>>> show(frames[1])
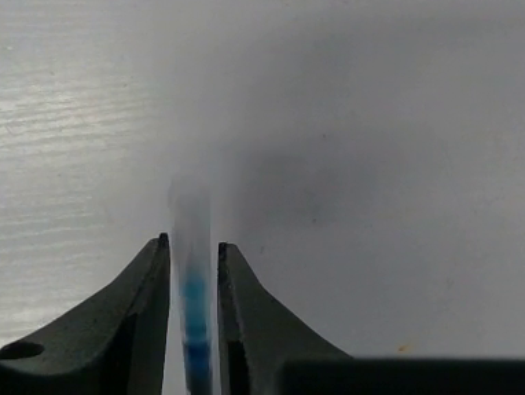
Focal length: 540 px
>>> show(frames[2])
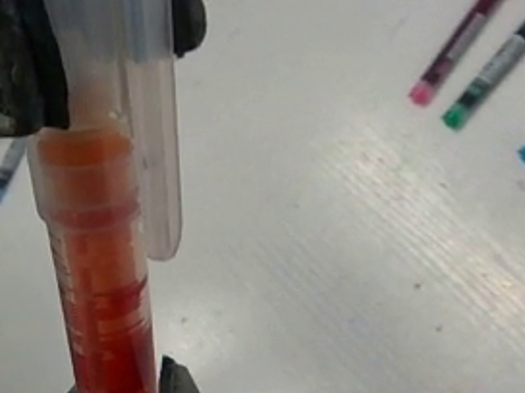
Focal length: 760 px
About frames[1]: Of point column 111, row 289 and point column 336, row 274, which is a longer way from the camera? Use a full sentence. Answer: Depth comparison of point column 111, row 289 and point column 336, row 274: the farther is point column 336, row 274.
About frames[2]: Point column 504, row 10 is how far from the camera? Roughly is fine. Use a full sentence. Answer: The image puts point column 504, row 10 at a depth of 46 centimeters.
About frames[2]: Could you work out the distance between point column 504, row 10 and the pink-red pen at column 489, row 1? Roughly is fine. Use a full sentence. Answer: Measured in 3D, the distance from point column 504, row 10 to the pink-red pen at column 489, row 1 is 1 centimeter.
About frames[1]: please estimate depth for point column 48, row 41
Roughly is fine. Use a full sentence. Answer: The range from the camera to point column 48, row 41 is 19 centimeters.
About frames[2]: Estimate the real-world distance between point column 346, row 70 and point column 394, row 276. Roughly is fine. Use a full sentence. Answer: Point column 394, row 276 lies at a distance from point column 346, row 70 of about 14 centimeters.
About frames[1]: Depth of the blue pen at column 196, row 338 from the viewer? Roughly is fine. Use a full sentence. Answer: In camera coordinates, the blue pen at column 196, row 338 has a depth of 21 centimeters.
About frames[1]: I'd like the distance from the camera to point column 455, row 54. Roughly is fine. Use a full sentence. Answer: Point column 455, row 54 lies at roughly 21 centimeters from the camera.
